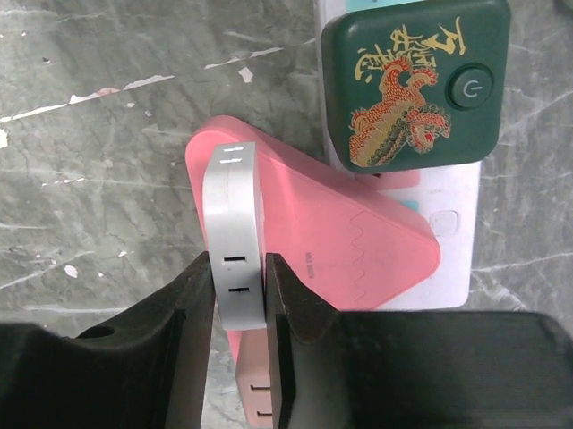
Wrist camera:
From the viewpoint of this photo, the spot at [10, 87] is 6.5 inches away.
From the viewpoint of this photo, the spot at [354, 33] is 5.1 inches away.
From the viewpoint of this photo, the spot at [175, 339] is 3.1 inches away.
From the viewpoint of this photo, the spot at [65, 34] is 6.5 inches away.
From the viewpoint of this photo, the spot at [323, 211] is 7.2 inches away.
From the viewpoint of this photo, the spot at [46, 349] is 1.4 inches away.
